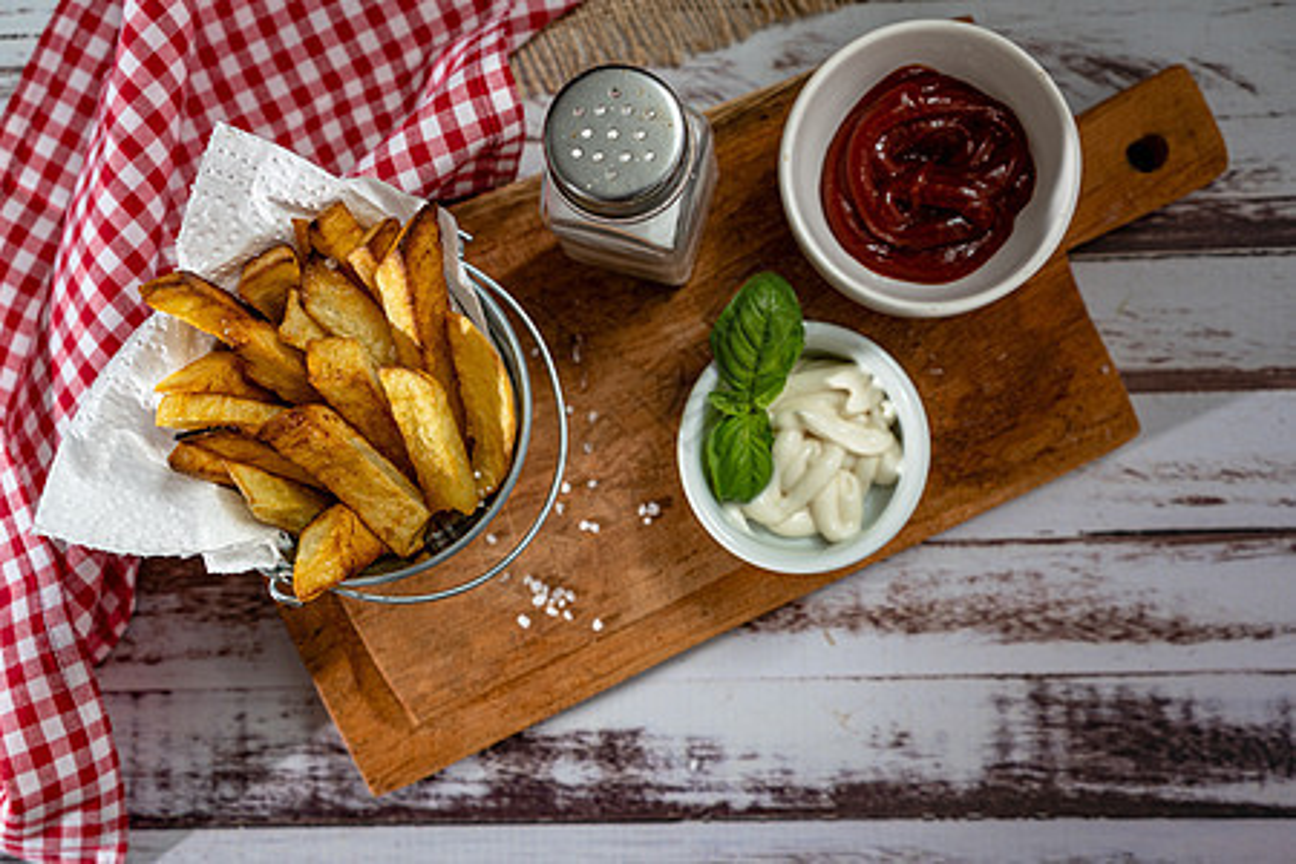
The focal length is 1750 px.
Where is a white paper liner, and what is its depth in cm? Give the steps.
Location: (122, 396)
Opposite edges: (105, 545), (306, 165)
Span in pixels = √((306 - 105)² + (545 - 165)²) = 430 px
Physical span ≈ 12.5 cm
Distance from the camera = focal length × physical span / span in pixels = 1750 × 12.5 / 430 = 50.9 cm
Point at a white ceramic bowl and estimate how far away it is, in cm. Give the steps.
Location: (977, 73)
Opposite edges: (779, 168), (1078, 151)
Span in pixels = √((1078 - 779)² + (168 - 151)²) = 299 px
Physical span ≈ 9.4 cm
Distance from the camera = focal length × physical span / span in pixels = 1750 × 9.4 / 299 = 55.0 cm
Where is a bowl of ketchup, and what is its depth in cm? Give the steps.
Location: (928, 168)
Opposite edges: (793, 228), (1067, 108)
Span in pixels = √((1067 - 793)² + (228 - 108)²) = 299 px
Physical span ≈ 9.4 cm
Distance from the camera = focal length × physical span / span in pixels = 1750 × 9.4 / 299 = 55.0 cm
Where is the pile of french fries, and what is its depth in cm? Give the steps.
Location: (341, 393)
Opposite edges: (254, 257), (424, 545)
Span in pixels = √((424 - 254)² + (545 - 257)²) = 334 px
Physical span ≈ 9.5 cm
Distance from the camera = focal length × physical span / span in pixels = 1750 × 9.5 / 334 = 49.8 cm
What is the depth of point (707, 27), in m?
0.620
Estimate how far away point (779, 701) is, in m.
0.614
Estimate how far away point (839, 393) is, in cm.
56.9
